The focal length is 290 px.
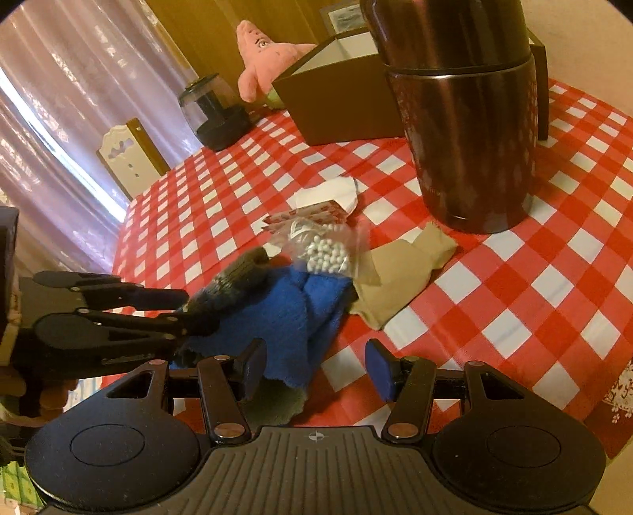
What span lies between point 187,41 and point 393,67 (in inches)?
24.25

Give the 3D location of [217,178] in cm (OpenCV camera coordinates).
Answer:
(-18.0, -17.7, 50.5)

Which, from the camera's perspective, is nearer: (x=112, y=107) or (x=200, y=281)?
(x=200, y=281)

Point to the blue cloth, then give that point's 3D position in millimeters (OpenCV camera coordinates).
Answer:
(285, 321), at (-21, 34, 211)

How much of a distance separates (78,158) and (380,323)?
1707 millimetres

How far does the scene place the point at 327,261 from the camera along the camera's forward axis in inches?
8.87

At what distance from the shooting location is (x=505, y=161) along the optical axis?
160 mm

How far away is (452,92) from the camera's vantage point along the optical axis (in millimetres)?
134

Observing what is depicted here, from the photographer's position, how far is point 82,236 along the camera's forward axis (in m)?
1.37

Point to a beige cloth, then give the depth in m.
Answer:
[399, 273], 0.219 m

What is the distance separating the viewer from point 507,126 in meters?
0.14

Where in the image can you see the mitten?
[234, 285]

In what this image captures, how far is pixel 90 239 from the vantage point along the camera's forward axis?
1406 millimetres

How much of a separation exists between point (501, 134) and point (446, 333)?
0.14 meters

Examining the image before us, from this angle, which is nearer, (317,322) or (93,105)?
(317,322)

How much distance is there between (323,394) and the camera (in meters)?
0.20

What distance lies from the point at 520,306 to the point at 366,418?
0.439 feet

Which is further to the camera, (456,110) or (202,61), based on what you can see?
(202,61)

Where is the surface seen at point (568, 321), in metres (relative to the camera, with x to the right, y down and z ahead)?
(0.176, 0.032, 0.148)

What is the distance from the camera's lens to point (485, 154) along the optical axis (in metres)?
0.16
